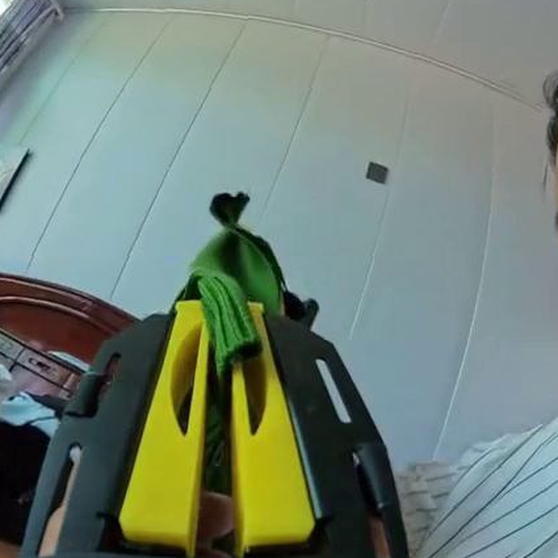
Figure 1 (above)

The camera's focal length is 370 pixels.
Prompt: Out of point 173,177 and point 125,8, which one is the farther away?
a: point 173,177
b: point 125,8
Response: b

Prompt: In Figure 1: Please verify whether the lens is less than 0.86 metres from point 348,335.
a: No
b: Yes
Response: a

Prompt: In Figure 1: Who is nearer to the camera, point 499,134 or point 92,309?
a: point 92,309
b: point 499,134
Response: a

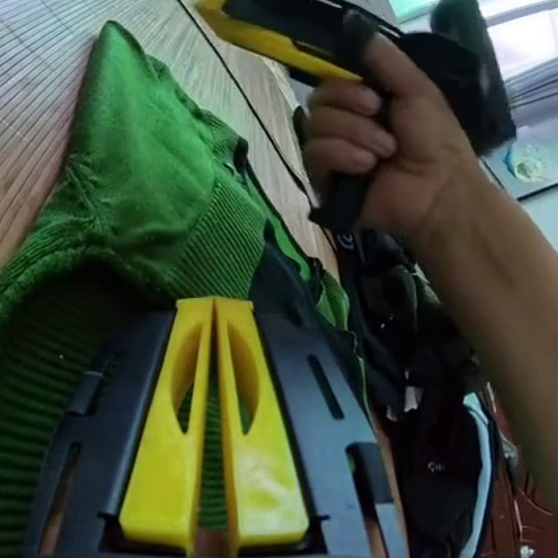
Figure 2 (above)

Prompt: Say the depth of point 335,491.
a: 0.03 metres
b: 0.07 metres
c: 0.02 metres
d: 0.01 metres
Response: b

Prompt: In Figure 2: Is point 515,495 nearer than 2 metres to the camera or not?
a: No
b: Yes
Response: b

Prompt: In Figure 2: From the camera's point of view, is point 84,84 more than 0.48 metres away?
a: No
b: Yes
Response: a

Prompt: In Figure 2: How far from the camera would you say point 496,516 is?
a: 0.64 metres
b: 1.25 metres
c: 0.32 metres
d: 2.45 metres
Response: b

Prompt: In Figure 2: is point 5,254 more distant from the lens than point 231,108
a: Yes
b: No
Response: b

